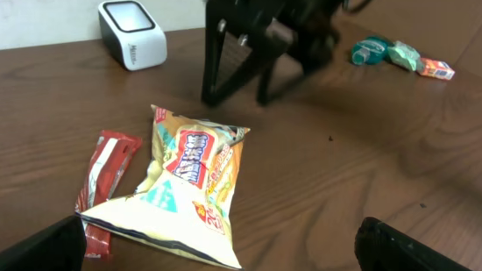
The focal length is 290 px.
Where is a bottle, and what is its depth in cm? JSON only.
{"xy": [369, 52], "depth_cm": 69.3}
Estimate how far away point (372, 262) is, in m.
0.085
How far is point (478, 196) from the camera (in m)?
0.396
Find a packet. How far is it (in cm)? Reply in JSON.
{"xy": [173, 216], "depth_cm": 23.1}
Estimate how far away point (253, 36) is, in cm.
19.0
